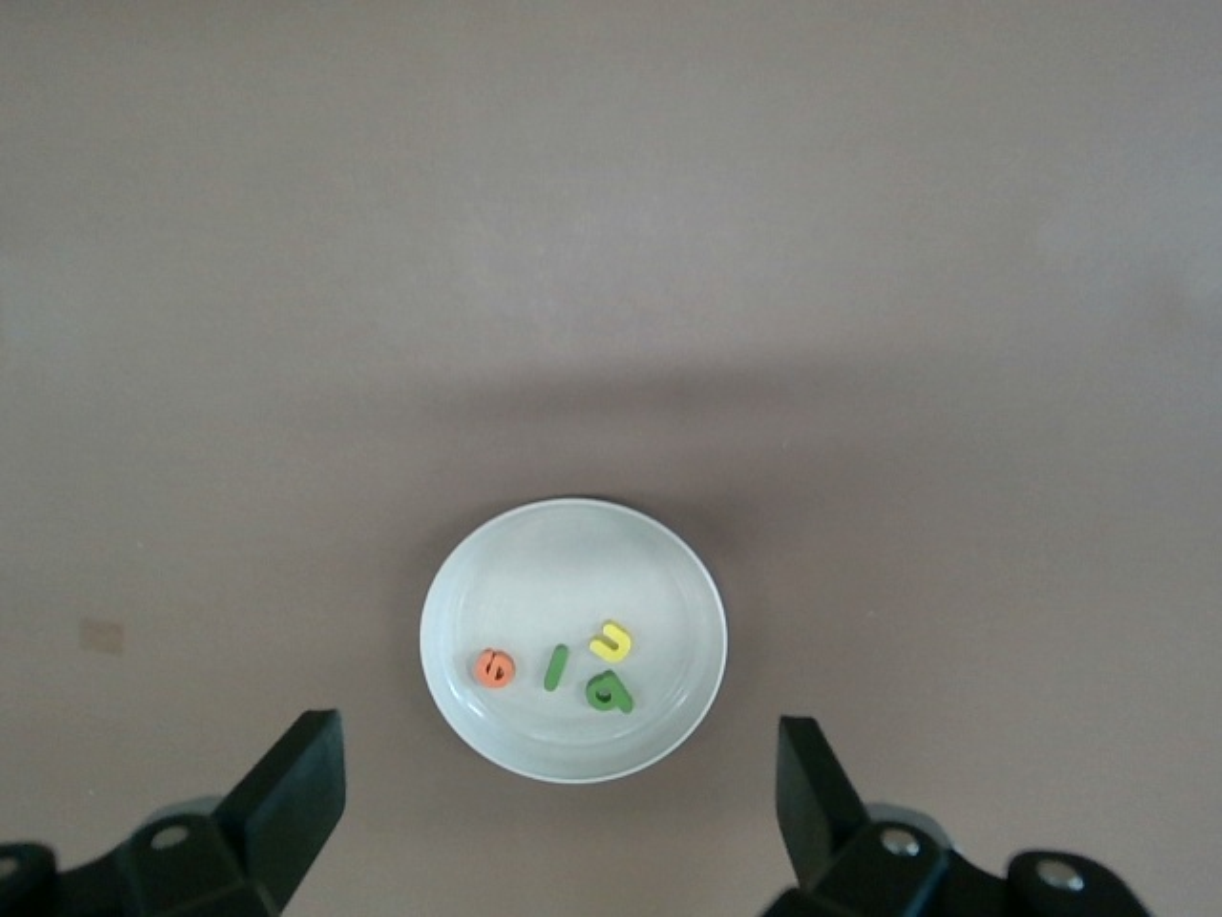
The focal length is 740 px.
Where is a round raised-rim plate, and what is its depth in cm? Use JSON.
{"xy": [548, 572], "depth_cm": 49.0}
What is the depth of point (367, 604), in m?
0.50
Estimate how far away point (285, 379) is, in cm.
47.0
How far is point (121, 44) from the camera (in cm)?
43.2
